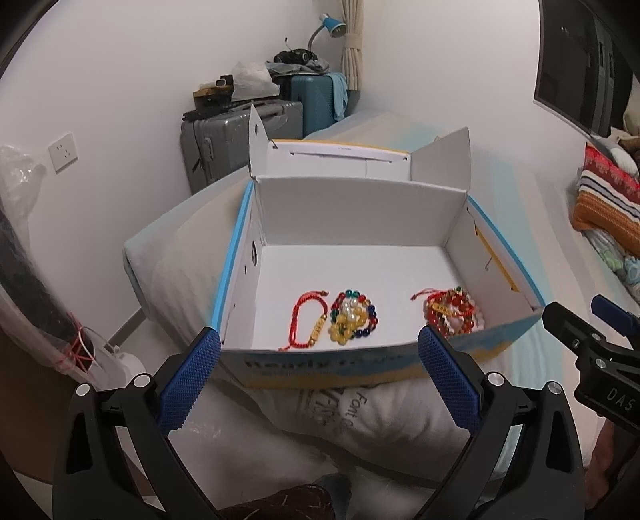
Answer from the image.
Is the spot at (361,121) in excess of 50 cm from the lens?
Yep
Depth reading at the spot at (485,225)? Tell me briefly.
Looks like 29.8 cm.
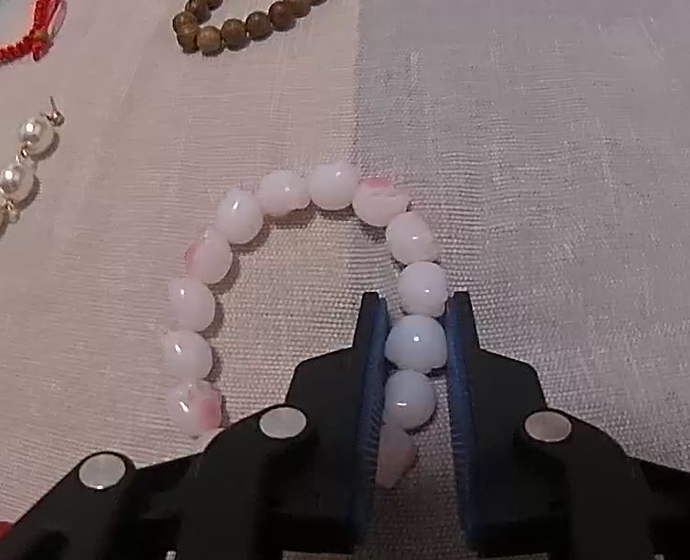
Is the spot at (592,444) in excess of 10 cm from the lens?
Nope
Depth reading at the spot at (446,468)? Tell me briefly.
Looks like 11.1 cm.
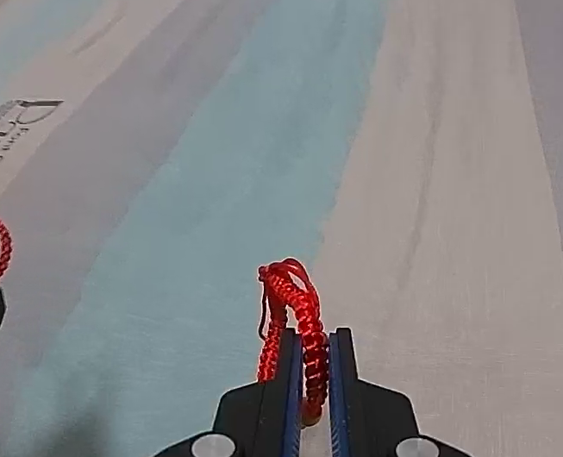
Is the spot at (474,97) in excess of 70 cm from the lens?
Nope
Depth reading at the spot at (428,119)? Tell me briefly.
Looks like 41.0 cm.
